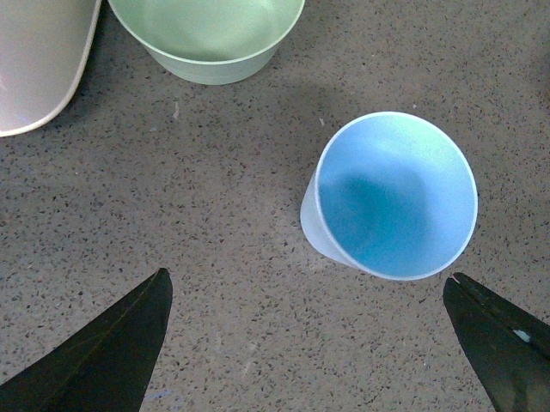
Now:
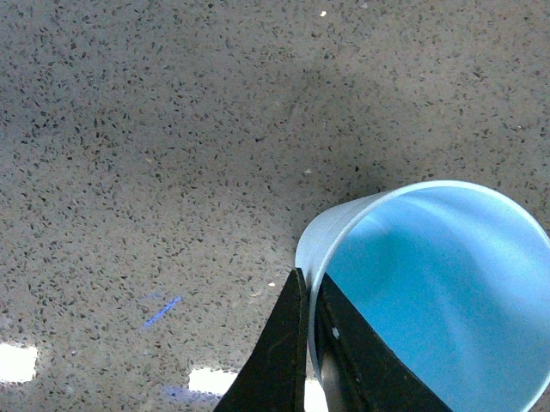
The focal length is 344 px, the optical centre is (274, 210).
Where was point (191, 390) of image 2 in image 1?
out of view
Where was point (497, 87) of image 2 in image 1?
out of view
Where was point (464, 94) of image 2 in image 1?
out of view
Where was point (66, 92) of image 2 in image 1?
[284, 278]
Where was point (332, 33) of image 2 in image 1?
hidden
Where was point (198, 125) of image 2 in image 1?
[377, 294]
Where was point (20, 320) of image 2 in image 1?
out of view
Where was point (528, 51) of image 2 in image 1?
out of view
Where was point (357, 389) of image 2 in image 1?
on the gripper
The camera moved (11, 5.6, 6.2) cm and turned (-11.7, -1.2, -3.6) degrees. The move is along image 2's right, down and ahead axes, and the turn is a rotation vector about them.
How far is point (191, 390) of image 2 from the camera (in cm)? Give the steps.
Match in image 1: out of view, so can't triangulate
Depth: about 17.4 cm
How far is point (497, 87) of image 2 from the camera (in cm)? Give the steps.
Match in image 1: out of view, so can't triangulate
Depth: about 19.1 cm
